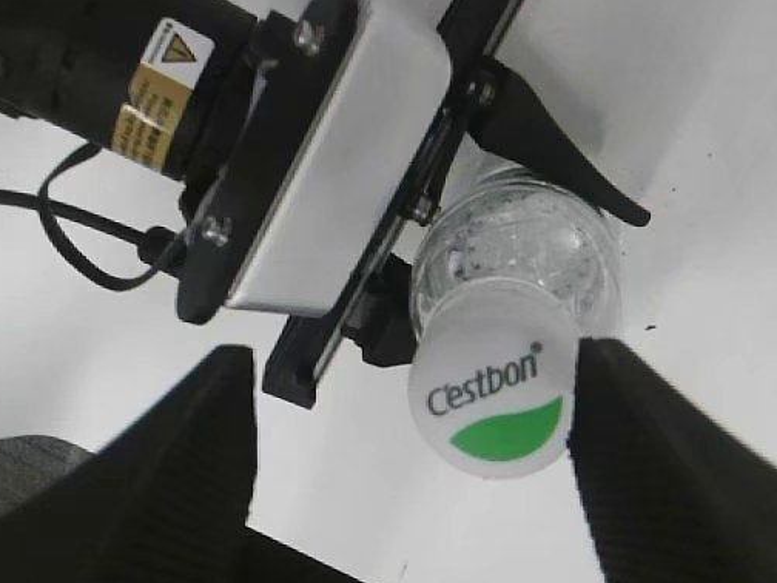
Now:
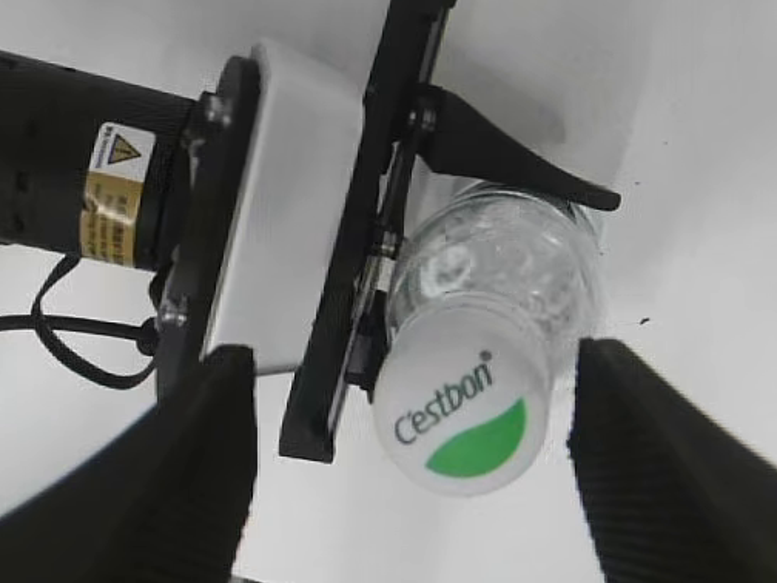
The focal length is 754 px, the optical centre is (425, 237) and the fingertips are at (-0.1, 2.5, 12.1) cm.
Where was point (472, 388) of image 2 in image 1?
[515, 376]
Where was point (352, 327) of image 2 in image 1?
[359, 283]
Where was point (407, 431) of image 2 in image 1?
[440, 403]
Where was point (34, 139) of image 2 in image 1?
[90, 18]
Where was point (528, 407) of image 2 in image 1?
[563, 405]
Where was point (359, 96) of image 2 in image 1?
[447, 55]
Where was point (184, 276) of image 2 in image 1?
[228, 197]
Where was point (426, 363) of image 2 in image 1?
[473, 341]
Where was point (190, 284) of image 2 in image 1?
[235, 207]
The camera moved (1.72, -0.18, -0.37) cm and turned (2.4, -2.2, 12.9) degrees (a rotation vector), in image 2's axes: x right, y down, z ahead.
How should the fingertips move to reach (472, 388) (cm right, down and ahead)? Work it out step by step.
In image 1: (515, 376)
Lens distortion: small
Without the rotation = (515, 376) rotated by (-2.4, 2.2, -12.9) degrees = (578, 382)
Shift in x = 578 - 472 = 106 px
Pixels from centre = 578 - 425 = 153 px
Depth = (focal length * move right - pixels from centre * move ahead) / shift = (754 * 1.72 - 153 * (-0.37)) / 106 = (1296.88 - (-56.61)) / 106 = 1353.49 / 106 = 12.8 cm
Right of the camera = (x - centre x) * depth / focal length = (472 - 425) * 12.8 / 754 = 0.8 cm
Down from the camera = (y - centre y) * depth / focal length = (388 - 237) * 12.8 / 754 = 2.6 cm
Offset = (right, down, depth) - fingertips = (0.8, 2.6, 12.8) - (-0.1, 2.5, 12.1) = (0.9, 0.1, 0.7) cm
Between the fingers? maybe
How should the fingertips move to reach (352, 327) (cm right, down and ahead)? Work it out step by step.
In image 1: (359, 283)
Lens distortion: small
Without the rotation = (359, 283) rotated by (-2.4, 2.2, -12.9) degrees = (403, 325)
Shift in x = 403 - 352 = 51 px
Pixels from centre = 403 - 425 = -22 px
Depth = (focal length * move right - pixels from centre * move ahead) / shift = (754 * 1.72 - (-22) * (-0.37)) / 51 = (1296.88 - 8.14) / 51 = 1288.74 / 51 = 25.3 cm
Right of the camera = (x - centre x) * depth / focal length = (352 - 425) * 25.3 / 754 = -2.4 cm
Down from the camera = (y - centre y) * depth / focal length = (327 - 237) * 25.3 / 754 = 3.0 cm
Offset = (right, down, depth) - fingertips = (-2.4, 3.0, 25.3) - (-0.1, 2.5, 12.1) = (-2.3, 0.5, 13.2) cm
Between the fingers? no
